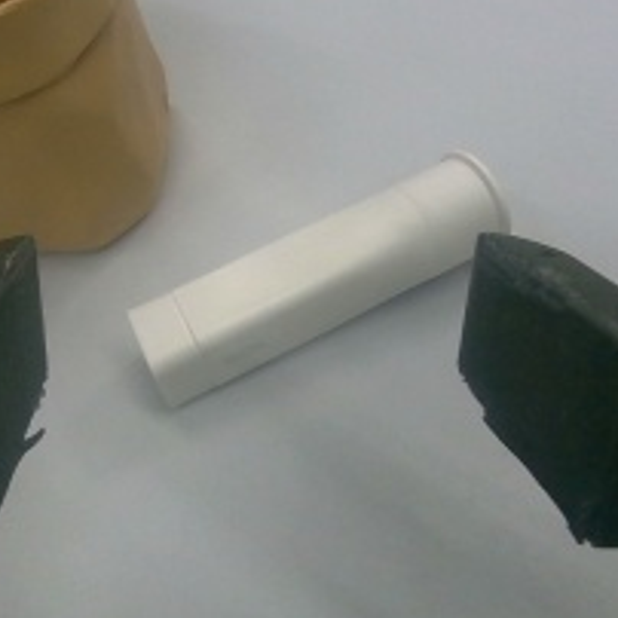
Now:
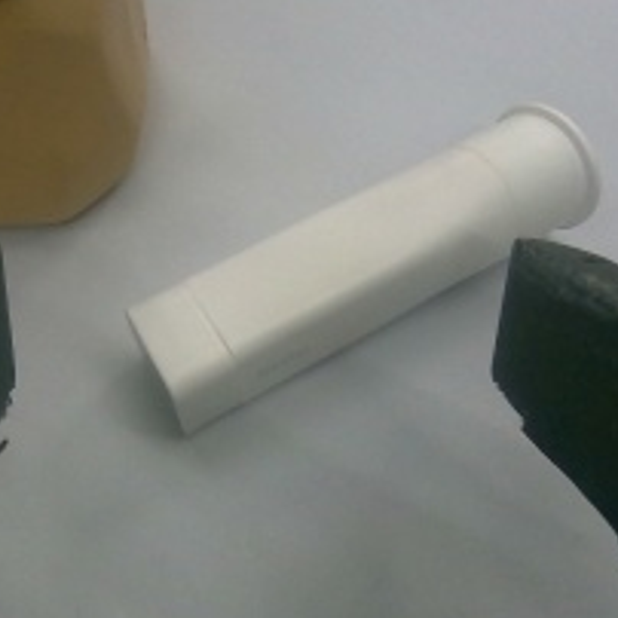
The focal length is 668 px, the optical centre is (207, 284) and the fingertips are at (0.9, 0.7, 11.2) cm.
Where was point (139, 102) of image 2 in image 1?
[158, 155]
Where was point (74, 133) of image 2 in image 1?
[101, 181]
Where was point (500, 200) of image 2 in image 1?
[418, 229]
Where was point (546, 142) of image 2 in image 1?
[461, 183]
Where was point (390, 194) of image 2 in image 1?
[333, 224]
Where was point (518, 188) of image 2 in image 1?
[434, 220]
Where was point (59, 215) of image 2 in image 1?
[95, 243]
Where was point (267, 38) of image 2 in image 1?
[273, 96]
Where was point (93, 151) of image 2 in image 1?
[117, 194]
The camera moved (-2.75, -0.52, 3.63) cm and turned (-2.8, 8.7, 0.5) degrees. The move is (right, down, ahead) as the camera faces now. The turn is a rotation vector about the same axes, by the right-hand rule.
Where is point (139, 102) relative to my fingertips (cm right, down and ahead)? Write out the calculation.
Same point in image 1: (158, 155)
Lens distortion: small
Without the rotation = (158, 155) rotated by (2.8, -8.7, -0.5) degrees = (52, 118)
Parallax in x = 52 − 139 = -87 px
Pixels from centre = 52 − 207 = -155 px
Depth = (focal length × move right − pixels from centre × move ahead) / parallax = (668 × (-2.75) − (-155) × 3.63) / (-87) = (-1837 − (-562.65)) / (-87) = -1274.35 / (-87) = 14.6 cm
Right of the camera = (x − centre x) × depth / focal length = (139 − 207) × 14.6 / 668 = -1.5 cm
Down from the camera = (y − centre y) × depth / focal length = (102 − 284) × 14.6 / 668 = -4.0 cm
Offset = (right, down, depth) − fingertips = (-1.5, -4.0, 14.6) − (0.9, 0.7, 11.2) = (-2.4, -4.7, 3.4) cm
Would closing now pinch that exact spot? no
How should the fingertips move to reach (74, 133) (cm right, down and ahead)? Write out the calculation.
Same point in image 1: (101, 181)
Lens distortion: small
Without the rotation = (101, 181) rotated by (2.8, -8.7, -0.5) degrees = (-9, 144)
Parallax in x = -9 − 74 = -83 px
Pixels from centre = -9 − 207 = -216 px
Depth = (focal length × move right − pixels from centre × move ahead) / parallax = (668 × (-2.75) − (-216) × 3.63) / (-83) = (-1837 − (-784.08)) / (-83) = -1052.92 / (-83) = 12.7 cm
Right of the camera = (x − centre x) × depth / focal length = (74 − 207) × 12.7 / 668 = -2.5 cm
Down from the camera = (y − centre y) × depth / focal length = (133 − 284) × 12.7 / 668 = -2.9 cm
Offset = (right, down, depth) − fingertips = (-2.5, -2.9, 12.7) − (0.9, 0.7, 11.2) = (-3.4, -3.6, 1.5) cm
Would closing now pinch that exact spot? no
